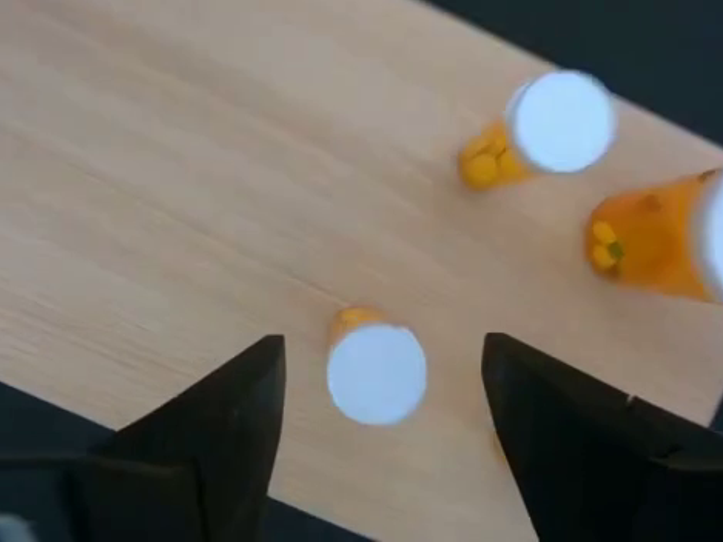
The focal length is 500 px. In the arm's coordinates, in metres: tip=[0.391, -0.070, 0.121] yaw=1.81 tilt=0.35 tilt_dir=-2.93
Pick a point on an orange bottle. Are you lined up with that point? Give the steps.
Orange bottle: at (376, 370)
Going straight down, the gripper lands at: (377, 337)
Gap right in the picture ≈ 0.000 m
Gap up in the picture ≈ -0.008 m
Picture right, in the arm's axes = (cos(yaw), sin(yaw)) = (cos(1.81), sin(1.81)) = (-0.237, 0.972)
Picture up, in the arm's axes = (-sin(yaw), cos(yaw)) = (-0.972, -0.237)
Move = gap right × picture right + gap up × picture up = 0.000 × (-0.237, 0.972) + (-0.008) × (-0.972, -0.237) = (0.008, 0.002) m
New position = tip + move = (0.391, -0.070) + (0.008, 0.002) = (0.399, -0.068) m
Distance to move = √(0.008² + 0.002²) = 0.008 m
Lined up (within 0.02 m)? 0.008 < 0.02, so yes
